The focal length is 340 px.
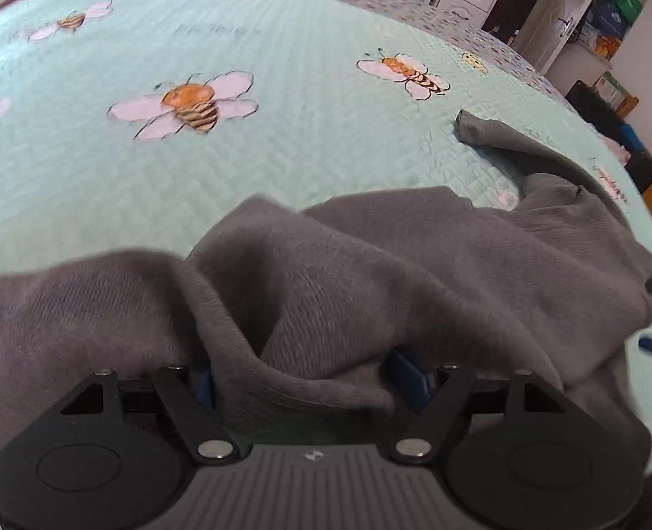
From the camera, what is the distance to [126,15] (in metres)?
0.341

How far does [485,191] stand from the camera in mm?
306

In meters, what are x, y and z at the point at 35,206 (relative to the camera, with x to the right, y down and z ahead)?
(-0.190, -0.040, 0.158)

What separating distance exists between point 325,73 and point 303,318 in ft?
1.111

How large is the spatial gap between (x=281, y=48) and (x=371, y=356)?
398mm

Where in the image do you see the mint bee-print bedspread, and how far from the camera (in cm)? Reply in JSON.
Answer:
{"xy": [274, 166], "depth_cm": 23.5}

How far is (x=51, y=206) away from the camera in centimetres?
16.2

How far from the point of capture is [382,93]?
1.190 feet

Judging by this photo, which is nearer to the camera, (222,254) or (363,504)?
(363,504)

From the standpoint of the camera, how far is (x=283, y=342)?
11.4cm

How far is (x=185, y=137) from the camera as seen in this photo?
0.228 m

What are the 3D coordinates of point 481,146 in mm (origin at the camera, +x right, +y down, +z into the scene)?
(188, -143, 358)

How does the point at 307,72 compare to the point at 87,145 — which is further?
the point at 307,72

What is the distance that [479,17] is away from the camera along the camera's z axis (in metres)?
1.685

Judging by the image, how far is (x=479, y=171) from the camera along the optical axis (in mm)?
327

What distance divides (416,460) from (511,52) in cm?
156.9

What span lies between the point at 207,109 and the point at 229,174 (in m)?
0.086

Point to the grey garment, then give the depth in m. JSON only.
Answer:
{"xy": [319, 288], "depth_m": 0.121}

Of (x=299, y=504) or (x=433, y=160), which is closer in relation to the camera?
(x=299, y=504)
